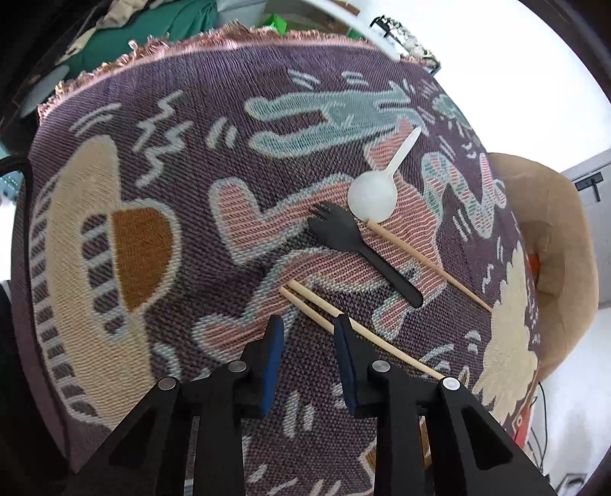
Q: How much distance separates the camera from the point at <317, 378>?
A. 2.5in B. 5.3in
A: B
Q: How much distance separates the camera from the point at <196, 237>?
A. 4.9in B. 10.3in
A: A
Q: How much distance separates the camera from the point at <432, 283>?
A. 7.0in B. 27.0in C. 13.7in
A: A
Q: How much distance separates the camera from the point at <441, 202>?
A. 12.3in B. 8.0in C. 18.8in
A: B
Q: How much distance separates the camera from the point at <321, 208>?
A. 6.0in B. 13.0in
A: A
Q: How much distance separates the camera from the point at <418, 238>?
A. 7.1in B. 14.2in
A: A
